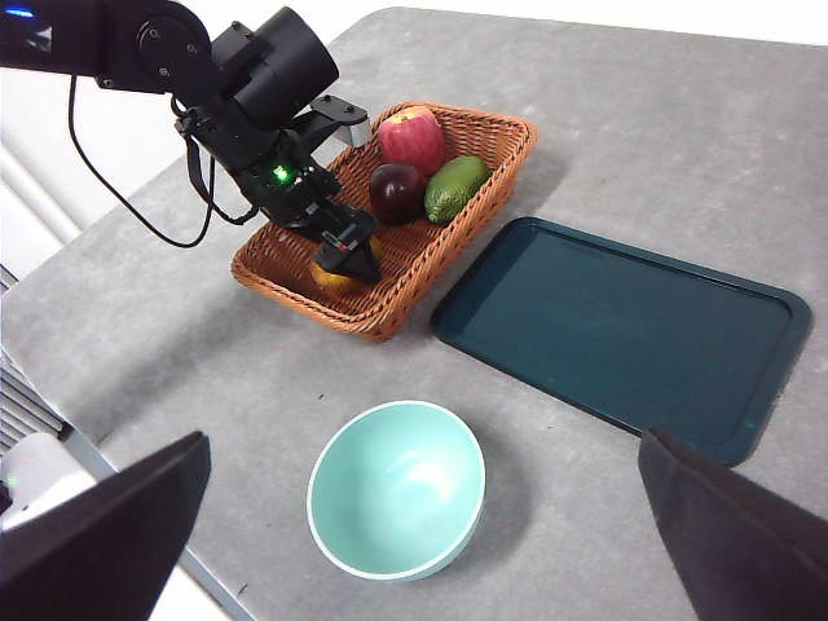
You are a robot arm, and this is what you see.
If the dark tray at 621,330 stays put, which way does the teal bowl at 397,489 go to reach it, right or left?
Right
Would a 110 mm advance along the gripper axis move the fingertips beyond the level of the teal bowl at 397,489?
Nope
In this photo, which way must the dark tray at 621,330 travel vertically to reach the teal bowl at 397,489: up or down?
Down
